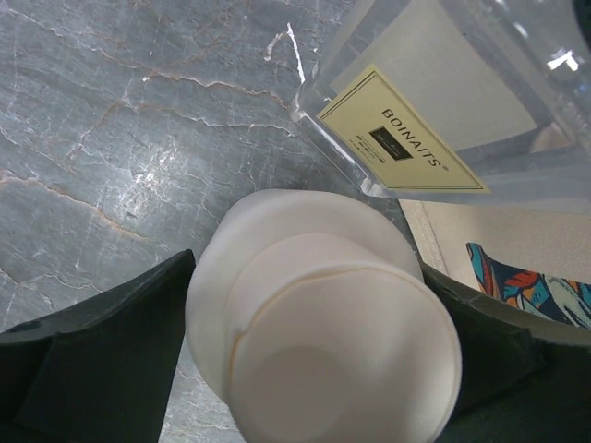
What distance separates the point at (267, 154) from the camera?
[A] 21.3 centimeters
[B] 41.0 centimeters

[A] 21.3 centimeters

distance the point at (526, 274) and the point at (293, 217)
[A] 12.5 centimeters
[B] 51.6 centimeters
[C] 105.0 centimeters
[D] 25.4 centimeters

[A] 12.5 centimeters

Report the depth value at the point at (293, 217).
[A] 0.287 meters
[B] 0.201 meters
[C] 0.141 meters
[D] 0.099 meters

[D] 0.099 meters

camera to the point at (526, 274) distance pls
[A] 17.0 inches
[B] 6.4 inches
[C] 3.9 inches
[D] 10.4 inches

[B] 6.4 inches

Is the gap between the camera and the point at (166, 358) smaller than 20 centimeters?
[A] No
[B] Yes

[B] Yes

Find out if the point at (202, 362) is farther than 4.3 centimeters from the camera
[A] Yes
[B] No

[A] Yes

